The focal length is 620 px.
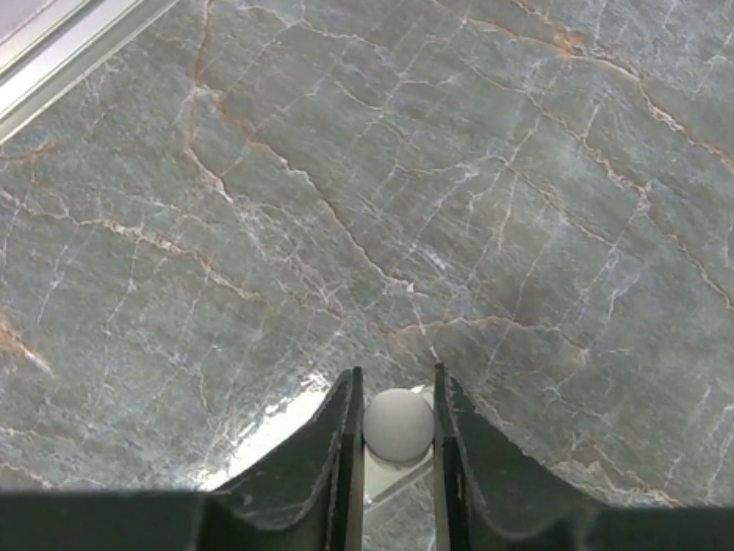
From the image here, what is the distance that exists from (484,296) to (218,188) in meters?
0.093

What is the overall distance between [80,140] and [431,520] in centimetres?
16.8

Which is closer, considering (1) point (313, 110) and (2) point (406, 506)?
(2) point (406, 506)

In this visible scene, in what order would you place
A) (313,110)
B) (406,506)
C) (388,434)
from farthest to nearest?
(313,110)
(406,506)
(388,434)

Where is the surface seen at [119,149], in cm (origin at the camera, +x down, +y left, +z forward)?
(-4.1, 8.1, 21.0)

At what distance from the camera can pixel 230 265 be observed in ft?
0.657

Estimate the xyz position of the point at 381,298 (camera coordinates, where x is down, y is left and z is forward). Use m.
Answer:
(0.007, -0.005, 0.195)

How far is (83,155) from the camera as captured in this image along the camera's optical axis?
0.691ft

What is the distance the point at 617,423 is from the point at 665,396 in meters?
0.018

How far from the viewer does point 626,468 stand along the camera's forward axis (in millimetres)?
181

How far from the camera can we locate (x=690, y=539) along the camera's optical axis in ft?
0.123

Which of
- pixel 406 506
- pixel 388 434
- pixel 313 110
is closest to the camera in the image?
pixel 388 434

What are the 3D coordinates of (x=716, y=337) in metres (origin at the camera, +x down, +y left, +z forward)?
(0.020, -0.111, 0.187)

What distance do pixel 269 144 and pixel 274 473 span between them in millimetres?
142

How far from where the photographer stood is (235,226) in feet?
0.666

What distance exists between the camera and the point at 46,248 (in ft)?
0.673

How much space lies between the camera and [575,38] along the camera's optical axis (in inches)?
8.24

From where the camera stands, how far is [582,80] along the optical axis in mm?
206

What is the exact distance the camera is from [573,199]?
198mm

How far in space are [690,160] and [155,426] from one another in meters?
0.193

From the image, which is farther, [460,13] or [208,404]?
[460,13]

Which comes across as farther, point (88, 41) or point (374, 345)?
point (88, 41)

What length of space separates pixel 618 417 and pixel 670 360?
0.025 meters
